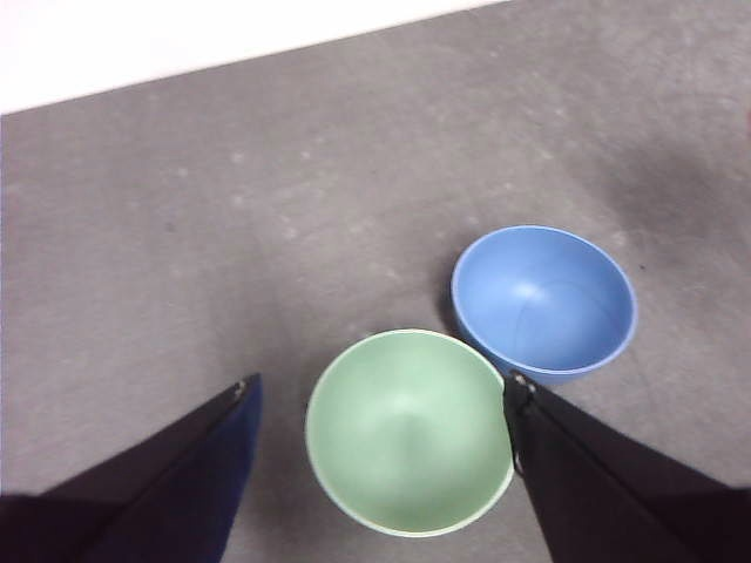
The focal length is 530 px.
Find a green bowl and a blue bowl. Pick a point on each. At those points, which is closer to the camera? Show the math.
Green bowl: at (407, 440), depth ~ 44.0 cm
Blue bowl: at (546, 304), depth ~ 50.7 cm
Comparison: 44.0 < 50.7
Closer to the camera: green bowl
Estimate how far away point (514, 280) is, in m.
0.514
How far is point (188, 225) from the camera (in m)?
0.591
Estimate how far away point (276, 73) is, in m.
0.765
